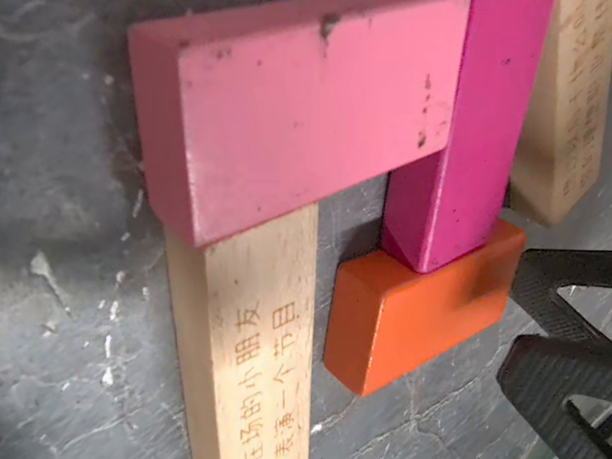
est. distance the tan stem at x=249, y=371 to pixel x=210, y=402	0.9 cm
the magenta block at x=467, y=113 camera range	12.0 cm
pixel x=59, y=262 to the magenta block at x=467, y=113 dist	8.3 cm
camera range to the tan stem at x=249, y=371	10.7 cm
